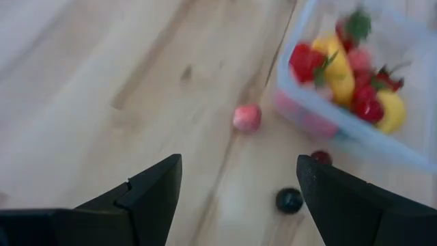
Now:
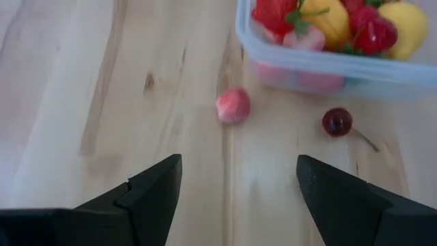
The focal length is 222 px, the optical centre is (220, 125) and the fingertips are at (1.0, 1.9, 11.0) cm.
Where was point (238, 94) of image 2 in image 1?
[255, 110]
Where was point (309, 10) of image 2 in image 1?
[329, 72]
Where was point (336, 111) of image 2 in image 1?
[324, 152]
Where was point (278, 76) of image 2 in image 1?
[290, 108]
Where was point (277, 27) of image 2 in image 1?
[303, 74]
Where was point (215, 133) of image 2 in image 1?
[225, 134]
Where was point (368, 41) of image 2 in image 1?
[363, 111]
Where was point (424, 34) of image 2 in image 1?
[401, 122]
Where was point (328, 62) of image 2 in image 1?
[332, 113]
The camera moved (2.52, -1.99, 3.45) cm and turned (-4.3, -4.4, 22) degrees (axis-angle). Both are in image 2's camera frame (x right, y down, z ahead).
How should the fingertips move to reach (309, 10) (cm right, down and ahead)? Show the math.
Same point in image 1: (329, 72)
Lens distortion: small, but the parallax is too slight for a reliable depth
Depth ≈ 17.9 cm
Right of the camera ≈ 7.3 cm
Down from the camera ≈ -9.4 cm
From the fingertips = (right, down, depth) − fingertips = (7.3, -9.4, 17.9) − (1.0, 1.9, 11.0) = (6.3, -11.3, 6.9) cm
Would closing now pinch that exact spot? no
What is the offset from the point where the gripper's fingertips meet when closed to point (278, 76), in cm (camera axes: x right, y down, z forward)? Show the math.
Same point in image 1: (290, 108)
Lens distortion: small
Without the rotation = (290, 108) rotated by (4.3, 4.4, -22) degrees = (295, 61)
Disparity in x = 295 − 278 = 17 px
Pixels from centre = 295 − 220 = 75 px
Depth = (focal length × move right − pixels from centre × move ahead) ÷ disparity = (222 × 2.52 − 75 × 3.45) ÷ 17 = (559.44 − 258.75) ÷ 17 = 300.69 ÷ 17 = 17.7 cm
Right of the camera = (x − centre x) × depth ÷ focal length = (278 − 220) × 17.7 ÷ 222 = 4.6 cm
Down from the camera = (y − centre y) × depth ÷ focal length = (76 − 125) × 17.7 ÷ 222 = -3.9 cm
From the fingertips = (right, down, depth) − fingertips = (4.6, -3.9, 17.7) − (1.0, 1.9, 11.0) = (3.6, -5.8, 6.7) cm
Would closing now pinch that exact spot? no
